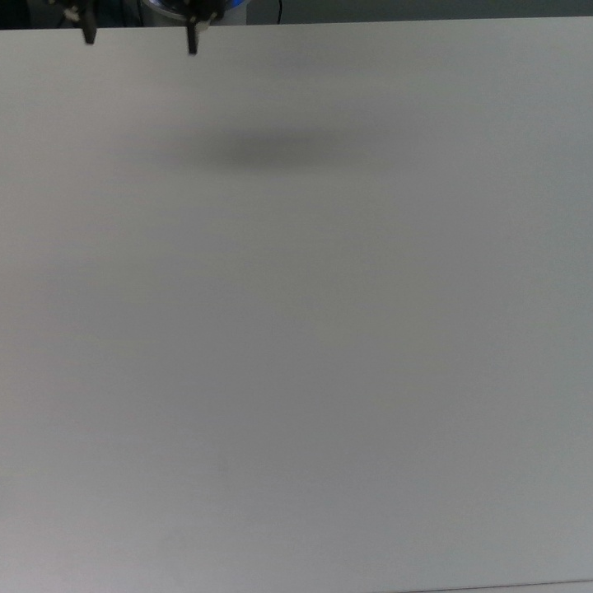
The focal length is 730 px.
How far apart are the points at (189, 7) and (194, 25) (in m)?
0.023
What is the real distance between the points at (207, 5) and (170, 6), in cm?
2.9
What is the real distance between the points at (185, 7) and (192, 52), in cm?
5.0
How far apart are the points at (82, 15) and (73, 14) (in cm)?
1.1
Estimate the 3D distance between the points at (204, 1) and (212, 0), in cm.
0.7
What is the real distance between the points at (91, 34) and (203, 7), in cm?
11.1
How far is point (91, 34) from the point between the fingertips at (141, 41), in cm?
4.4
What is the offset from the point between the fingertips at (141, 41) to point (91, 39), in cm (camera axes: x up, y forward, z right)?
0.0, -0.5, -4.3
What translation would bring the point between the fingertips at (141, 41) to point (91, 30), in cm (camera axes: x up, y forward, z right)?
0.7, -0.8, -4.3
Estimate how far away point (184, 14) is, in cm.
60.9
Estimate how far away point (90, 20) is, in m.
0.644
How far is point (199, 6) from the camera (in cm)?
61.1
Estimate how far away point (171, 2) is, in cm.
59.3
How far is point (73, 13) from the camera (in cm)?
63.0
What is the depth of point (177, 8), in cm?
60.5
